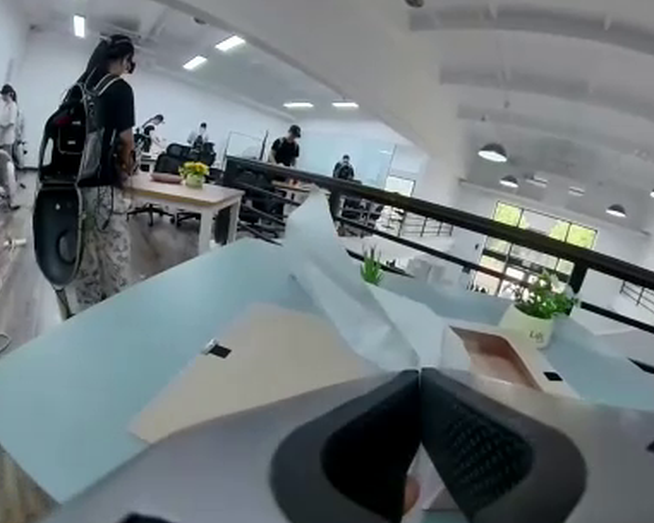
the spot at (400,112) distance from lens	3.39 meters
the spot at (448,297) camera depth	0.66 meters
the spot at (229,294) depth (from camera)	0.48 meters
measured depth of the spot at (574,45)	1.51 meters
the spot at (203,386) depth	0.27 meters
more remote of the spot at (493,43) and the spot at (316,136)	The spot at (316,136)
